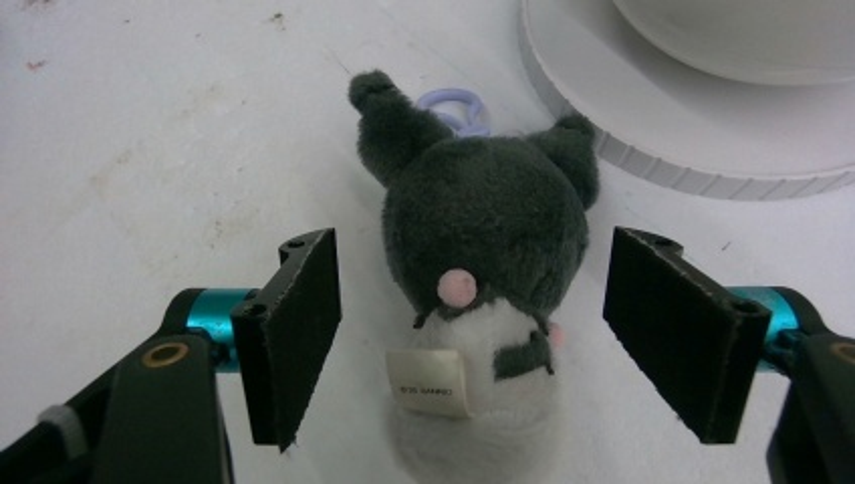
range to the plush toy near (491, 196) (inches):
4.6
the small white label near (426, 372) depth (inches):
3.8
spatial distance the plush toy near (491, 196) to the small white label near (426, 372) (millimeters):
49
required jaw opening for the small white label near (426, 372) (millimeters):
17
